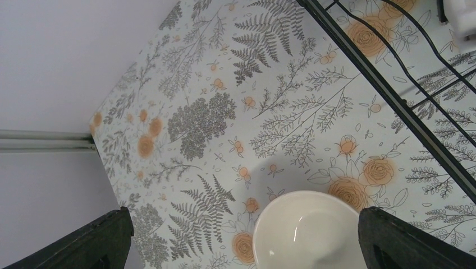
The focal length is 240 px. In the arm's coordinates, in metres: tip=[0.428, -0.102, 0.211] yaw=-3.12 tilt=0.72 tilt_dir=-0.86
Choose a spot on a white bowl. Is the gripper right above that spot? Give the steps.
White bowl: pixel (305, 235)
Spot straight below the gripper: (332, 179)
Offset right in the picture ≈ -0.029 m
Offset up in the picture ≈ -0.061 m
Picture right, in the arm's axes = (cos(yaw), sin(yaw)) = (cos(-3.12), sin(-3.12)) = (-1.000, -0.022)
Picture up, in the arm's axes = (-sin(yaw), cos(yaw)) = (0.022, -1.000)
Move = offset right × picture right + offset up × picture up = -0.029 × (-1.000, -0.022) + (-0.061) × (0.022, -1.000) = (0.028, 0.062) m
New position = tip + move = (0.428, -0.102) + (0.028, 0.062) = (0.456, -0.040) m
Length of the move = √(0.028² + 0.062²) = 0.068 m
Lined up (within 0.02 m)? 0.068 ≥ 0.02, so no
